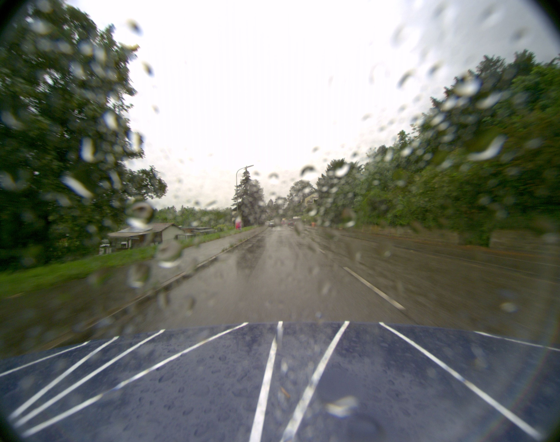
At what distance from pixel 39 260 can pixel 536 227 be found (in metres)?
19.7

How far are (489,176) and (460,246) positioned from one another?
4.12 meters

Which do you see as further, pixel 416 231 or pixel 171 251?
pixel 416 231

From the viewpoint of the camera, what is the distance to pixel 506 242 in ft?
26.7

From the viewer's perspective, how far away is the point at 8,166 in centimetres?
579

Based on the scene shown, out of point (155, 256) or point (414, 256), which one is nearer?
point (155, 256)

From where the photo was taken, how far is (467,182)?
9123mm

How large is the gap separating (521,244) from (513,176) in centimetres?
287

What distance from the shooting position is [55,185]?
6.45 metres

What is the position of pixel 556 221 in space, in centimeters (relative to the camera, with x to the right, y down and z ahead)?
(943, -7, 674)

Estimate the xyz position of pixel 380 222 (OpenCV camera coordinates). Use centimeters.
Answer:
(918, -10, 1817)

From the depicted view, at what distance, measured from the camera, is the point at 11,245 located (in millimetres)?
7524

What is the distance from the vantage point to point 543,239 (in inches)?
276

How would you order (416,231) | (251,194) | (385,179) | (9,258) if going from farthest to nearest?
(251,194)
(385,179)
(416,231)
(9,258)

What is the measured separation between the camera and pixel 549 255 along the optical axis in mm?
6806

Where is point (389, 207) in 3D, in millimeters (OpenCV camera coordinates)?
(10015, -1463, 18175)

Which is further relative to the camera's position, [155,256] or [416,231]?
[416,231]

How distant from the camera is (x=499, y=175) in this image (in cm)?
749

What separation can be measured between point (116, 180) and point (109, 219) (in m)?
4.06

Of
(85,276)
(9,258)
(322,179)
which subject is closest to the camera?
(85,276)

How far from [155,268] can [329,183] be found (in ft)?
122

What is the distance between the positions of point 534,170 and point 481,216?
154 inches

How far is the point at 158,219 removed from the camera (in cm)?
3106
